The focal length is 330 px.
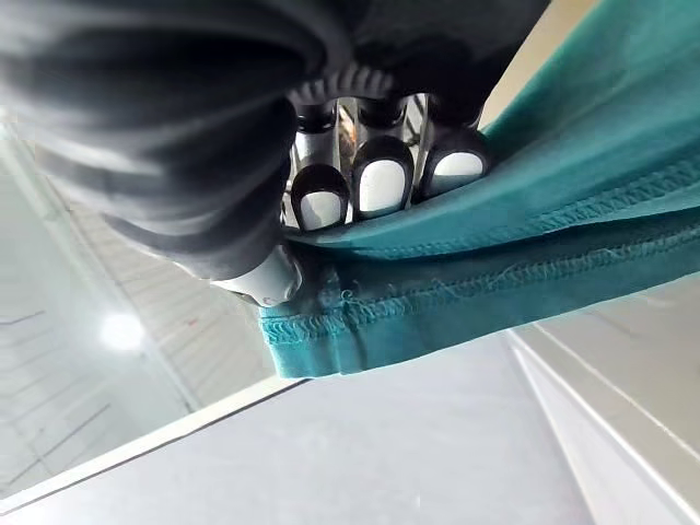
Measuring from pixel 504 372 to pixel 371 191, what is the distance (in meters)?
0.572

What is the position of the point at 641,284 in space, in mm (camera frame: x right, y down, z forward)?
(88, 3, 96)

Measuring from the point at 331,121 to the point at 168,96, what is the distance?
73 mm

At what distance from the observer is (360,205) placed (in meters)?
0.101

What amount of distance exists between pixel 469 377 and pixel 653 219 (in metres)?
0.534

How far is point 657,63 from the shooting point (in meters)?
0.078

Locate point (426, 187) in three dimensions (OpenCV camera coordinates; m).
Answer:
(0.025, -0.026, 0.098)

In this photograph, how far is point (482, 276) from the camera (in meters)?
0.102

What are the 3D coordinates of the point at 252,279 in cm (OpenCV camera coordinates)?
(-2.4, 0.1, 8.8)

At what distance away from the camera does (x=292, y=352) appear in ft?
0.352

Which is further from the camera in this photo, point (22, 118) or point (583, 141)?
point (583, 141)

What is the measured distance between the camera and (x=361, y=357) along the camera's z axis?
0.108m

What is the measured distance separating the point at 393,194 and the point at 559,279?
5.6 cm

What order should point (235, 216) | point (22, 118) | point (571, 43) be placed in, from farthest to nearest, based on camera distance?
point (571, 43)
point (235, 216)
point (22, 118)

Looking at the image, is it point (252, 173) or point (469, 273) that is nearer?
point (252, 173)

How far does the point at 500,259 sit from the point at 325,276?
5.5 centimetres

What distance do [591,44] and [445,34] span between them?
0.059m

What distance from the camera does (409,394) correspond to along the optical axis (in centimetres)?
59.3

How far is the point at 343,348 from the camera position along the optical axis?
108 mm

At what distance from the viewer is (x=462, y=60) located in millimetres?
63

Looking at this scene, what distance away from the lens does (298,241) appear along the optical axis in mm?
103

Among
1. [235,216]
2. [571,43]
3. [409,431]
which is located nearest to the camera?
[235,216]
